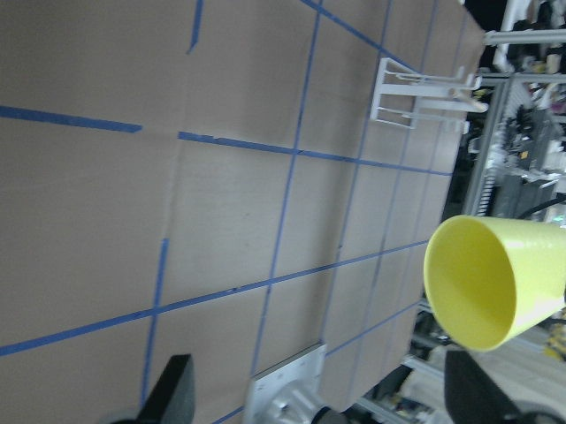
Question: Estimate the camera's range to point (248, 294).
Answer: about 71.6 cm

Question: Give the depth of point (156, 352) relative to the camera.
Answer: about 58.2 cm

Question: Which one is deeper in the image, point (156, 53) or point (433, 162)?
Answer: point (433, 162)

